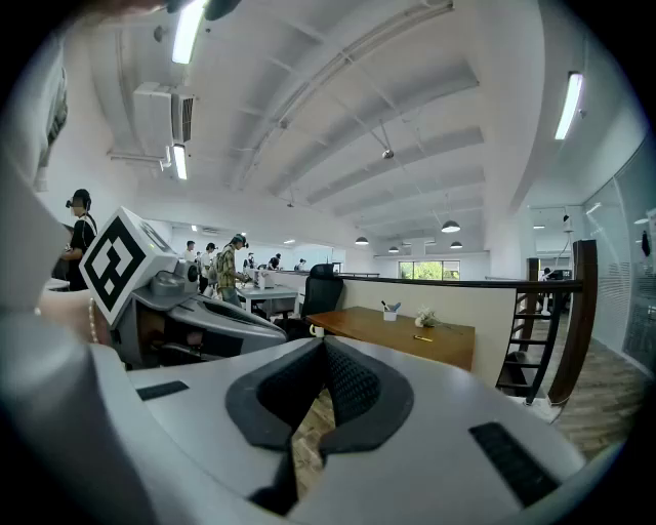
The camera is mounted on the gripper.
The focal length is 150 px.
> Depth of pixel 224,217 from the viewer?
388 cm
> Which one is more in the foreground, pixel 293,305 or pixel 295,174?
pixel 293,305
> Report the depth value at pixel 300,257.
549 cm
